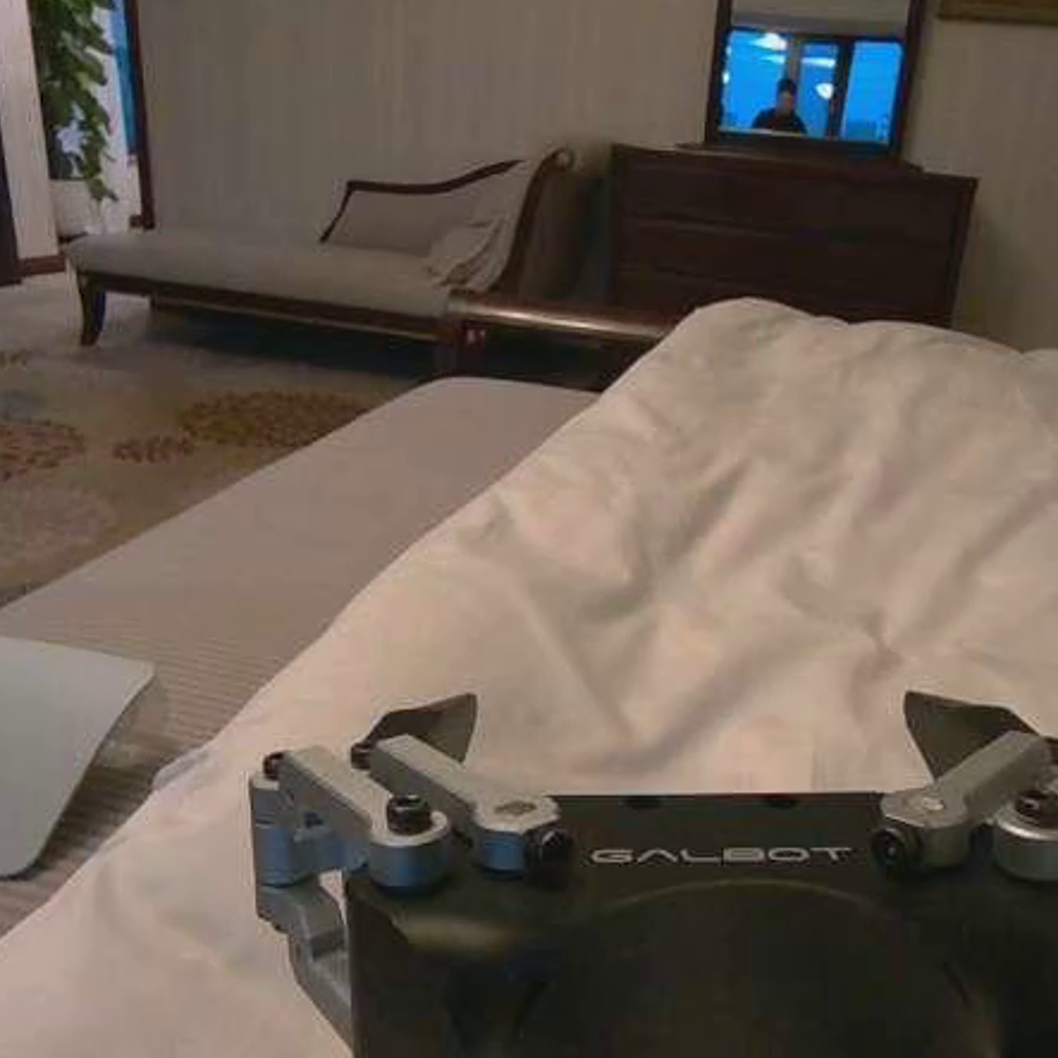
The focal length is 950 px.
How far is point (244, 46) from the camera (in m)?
3.53
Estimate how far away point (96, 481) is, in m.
2.20
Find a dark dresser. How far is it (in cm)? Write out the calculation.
Pixel: (853, 240)
Endpoints: (612, 229), (962, 244)
Size in the image = √((962 − 612)² + (244 − 229)²) = 350 px
True size ≈ 110.4 cm
Depth = focal length × true size ÷ size in the image = 950 × 110.4 ÷ 350 = 299.7 cm
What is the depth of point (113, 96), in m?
4.61
